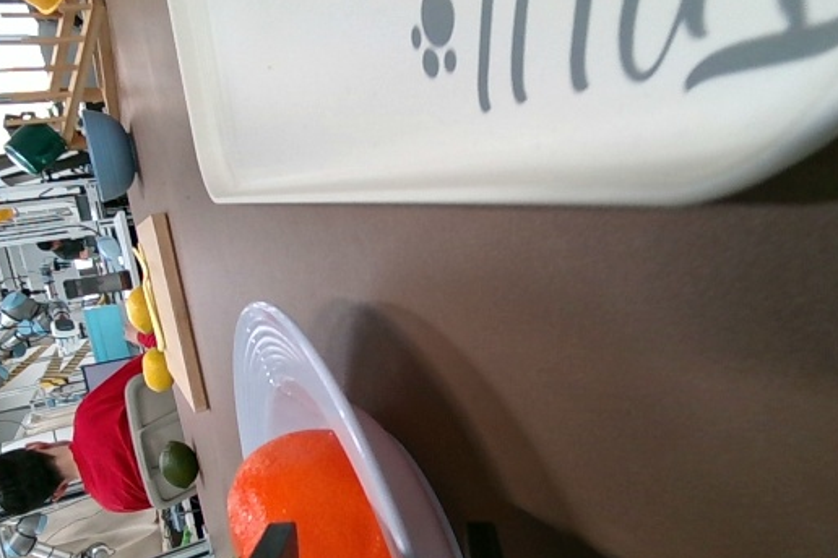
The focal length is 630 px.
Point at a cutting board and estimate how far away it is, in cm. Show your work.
Position in the image: (155, 232)
Opposite edges: (149, 216), (195, 411)
Size in the image = sqrt((195 - 149)^2 + (411 - 216)^2) = 200 px
True size ≈ 24.1 cm
Distance from the camera = focal length * true size / size in the image = 630 * 24.1 / 200 = 75.9 cm
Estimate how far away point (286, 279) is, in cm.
31.5
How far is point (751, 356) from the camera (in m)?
0.092
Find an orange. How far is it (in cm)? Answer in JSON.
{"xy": [299, 479], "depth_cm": 18.6}
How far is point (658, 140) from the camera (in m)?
0.094
